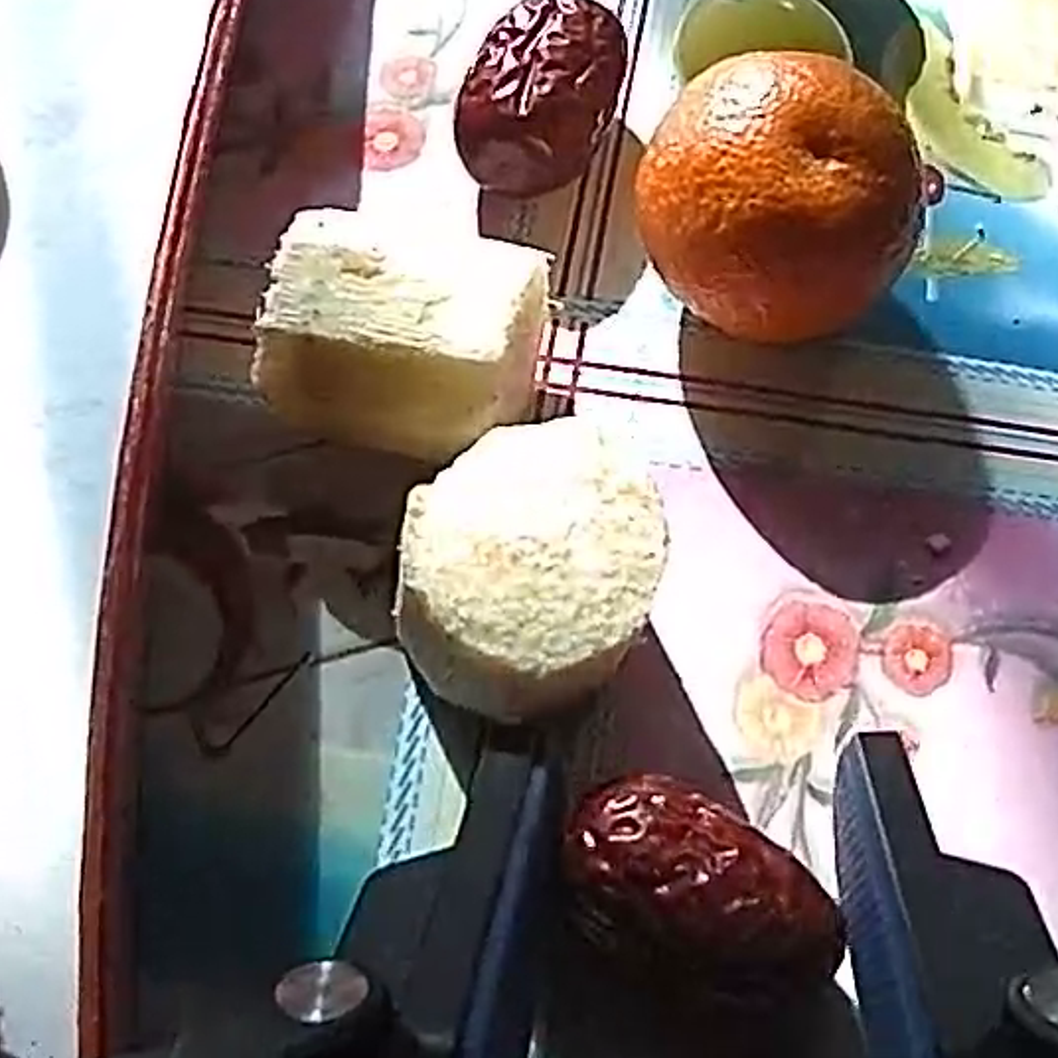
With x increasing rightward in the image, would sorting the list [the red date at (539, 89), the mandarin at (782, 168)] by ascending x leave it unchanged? Yes
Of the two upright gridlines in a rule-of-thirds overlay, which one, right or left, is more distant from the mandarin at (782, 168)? Left
